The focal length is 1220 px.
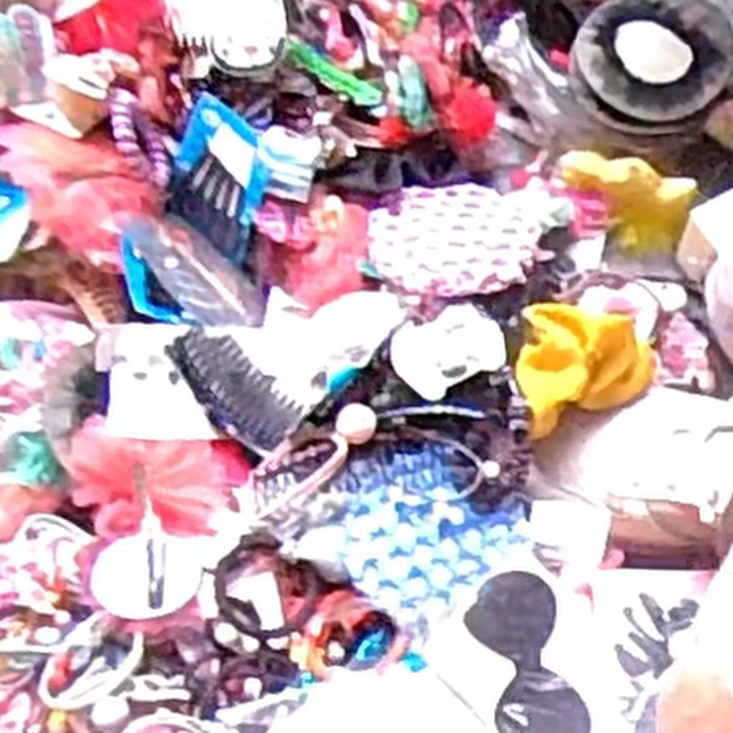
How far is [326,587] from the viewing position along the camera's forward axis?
0.640 m

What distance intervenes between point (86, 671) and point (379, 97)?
39.0 centimetres

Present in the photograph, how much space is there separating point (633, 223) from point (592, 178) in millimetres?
39

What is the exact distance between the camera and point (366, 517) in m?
0.639

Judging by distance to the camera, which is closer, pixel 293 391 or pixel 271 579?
pixel 271 579

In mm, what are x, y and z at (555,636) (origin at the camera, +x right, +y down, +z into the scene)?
(96, 138, 615)

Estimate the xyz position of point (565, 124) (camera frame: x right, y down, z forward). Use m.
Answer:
(0.129, -0.157, 0.785)

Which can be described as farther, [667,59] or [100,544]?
[667,59]

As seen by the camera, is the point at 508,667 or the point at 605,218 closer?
the point at 508,667

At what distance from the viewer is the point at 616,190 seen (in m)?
0.754

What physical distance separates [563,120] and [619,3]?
7.9cm

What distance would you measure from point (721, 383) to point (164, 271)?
1.084ft

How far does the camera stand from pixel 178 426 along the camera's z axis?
2.284ft

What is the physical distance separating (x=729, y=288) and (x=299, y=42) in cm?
35.9

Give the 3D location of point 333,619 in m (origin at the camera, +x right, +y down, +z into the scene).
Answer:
(-0.017, 0.130, 0.627)

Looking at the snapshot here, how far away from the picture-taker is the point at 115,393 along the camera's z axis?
69.4 centimetres

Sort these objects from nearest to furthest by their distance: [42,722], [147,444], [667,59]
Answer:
[42,722] < [147,444] < [667,59]

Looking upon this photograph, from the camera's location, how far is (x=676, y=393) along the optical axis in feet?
2.233

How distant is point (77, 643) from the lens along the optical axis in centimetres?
60.9

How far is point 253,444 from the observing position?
0.669 meters

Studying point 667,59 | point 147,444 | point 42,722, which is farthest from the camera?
point 667,59

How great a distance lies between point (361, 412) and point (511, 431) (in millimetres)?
81

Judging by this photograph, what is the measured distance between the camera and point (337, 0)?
0.793m
